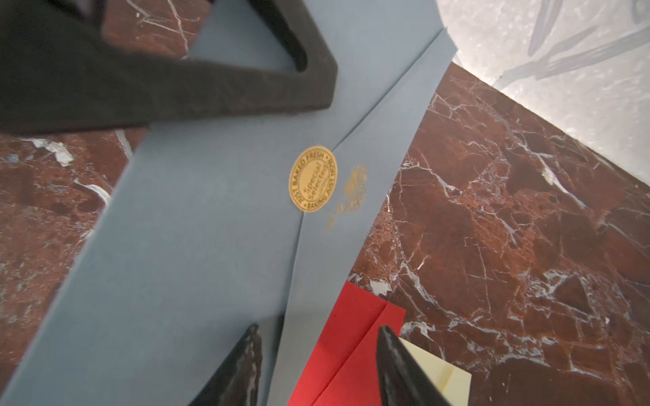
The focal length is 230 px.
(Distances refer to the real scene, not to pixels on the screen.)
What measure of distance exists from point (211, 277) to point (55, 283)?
213 mm

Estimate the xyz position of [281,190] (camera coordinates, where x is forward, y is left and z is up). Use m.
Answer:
(0.084, 0.013, 0.005)

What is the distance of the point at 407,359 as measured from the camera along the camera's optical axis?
0.074 m

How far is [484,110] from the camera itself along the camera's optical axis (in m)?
0.345

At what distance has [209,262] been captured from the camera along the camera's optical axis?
74 millimetres

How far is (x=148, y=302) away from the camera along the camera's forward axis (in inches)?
2.58

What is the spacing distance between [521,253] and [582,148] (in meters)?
0.228

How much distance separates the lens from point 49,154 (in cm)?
22.4

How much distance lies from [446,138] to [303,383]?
1.032 ft

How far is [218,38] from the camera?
0.060 meters

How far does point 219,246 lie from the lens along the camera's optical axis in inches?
2.92

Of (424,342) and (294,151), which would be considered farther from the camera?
(424,342)

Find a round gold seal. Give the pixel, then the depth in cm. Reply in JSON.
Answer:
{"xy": [313, 180], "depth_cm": 9.2}

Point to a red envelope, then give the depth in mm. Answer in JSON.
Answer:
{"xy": [351, 334], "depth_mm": 201}

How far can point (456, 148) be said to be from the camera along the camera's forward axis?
12.09 inches

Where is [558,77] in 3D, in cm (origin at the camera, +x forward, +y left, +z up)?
(34.9, -36.9, 18.1)

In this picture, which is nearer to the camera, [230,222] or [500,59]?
[230,222]

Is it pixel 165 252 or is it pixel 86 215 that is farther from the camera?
pixel 86 215

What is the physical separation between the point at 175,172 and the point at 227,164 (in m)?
0.014
